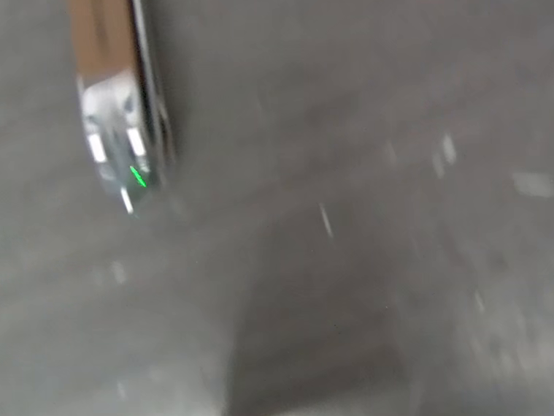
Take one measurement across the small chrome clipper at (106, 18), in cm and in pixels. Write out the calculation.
True size: about 1.3 cm
Opposite edges: (71, 25), (144, 11)
Size in the image = sqrt((144 - 71)^2 + (25 - 11)^2) = 74 px
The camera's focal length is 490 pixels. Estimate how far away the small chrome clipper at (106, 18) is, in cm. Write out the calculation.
Distance = focal length * true size / size in the image = 490 * 1.3 / 74 = 8.6 cm
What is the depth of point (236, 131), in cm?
9.5
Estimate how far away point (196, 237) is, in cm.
9.9
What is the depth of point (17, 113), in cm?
9.7
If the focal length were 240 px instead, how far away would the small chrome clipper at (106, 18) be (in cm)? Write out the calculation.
Distance = focal length * true size / size in the image = 240 * 1.3 / 74 = 4.2 cm
